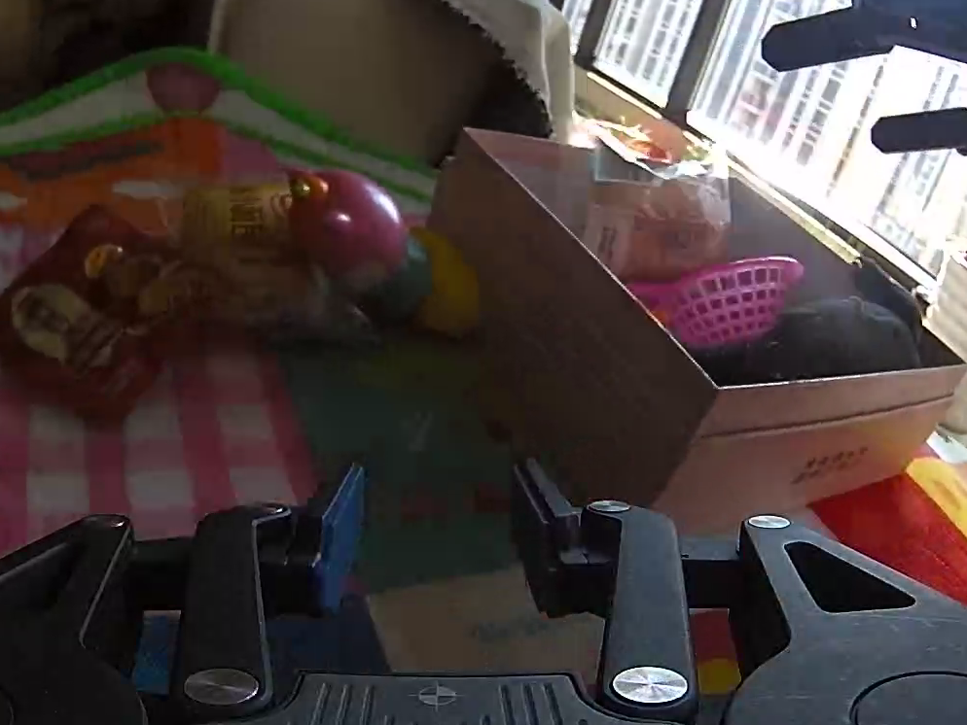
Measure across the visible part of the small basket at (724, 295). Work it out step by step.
Physical size ≈ 3.5 cm
Edges: (712, 268), (729, 345)
Size in the image = √((729 − 712)² + (345 − 268)²) = 79 px
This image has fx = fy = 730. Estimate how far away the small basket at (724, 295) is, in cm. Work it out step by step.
Distance from the camera = focal length × physical size ÷ size in the image = 730 × 3.5 ÷ 79 = 32.3 cm
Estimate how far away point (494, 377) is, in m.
0.282
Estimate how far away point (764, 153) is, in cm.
241.1
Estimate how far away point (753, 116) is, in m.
2.439
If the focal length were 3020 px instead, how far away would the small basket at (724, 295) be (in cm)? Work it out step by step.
Distance from the camera = focal length × physical size ÷ size in the image = 3020 × 3.5 ÷ 79 = 133.8 cm
